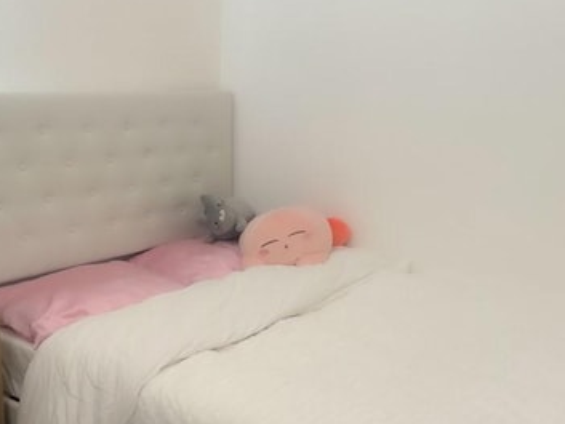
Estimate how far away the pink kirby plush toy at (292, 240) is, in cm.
251.4
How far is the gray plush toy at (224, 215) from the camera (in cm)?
275.2
